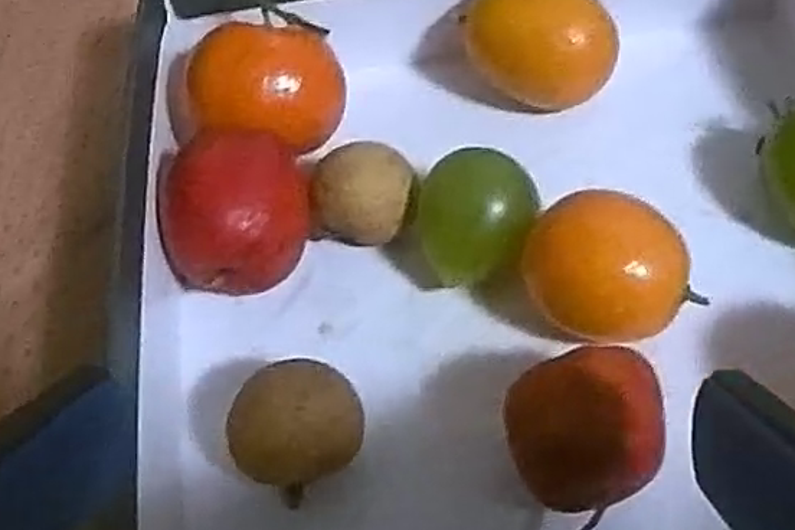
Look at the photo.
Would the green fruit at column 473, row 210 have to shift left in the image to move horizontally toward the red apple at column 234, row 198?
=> yes
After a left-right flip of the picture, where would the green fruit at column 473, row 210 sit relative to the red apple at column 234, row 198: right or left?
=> left
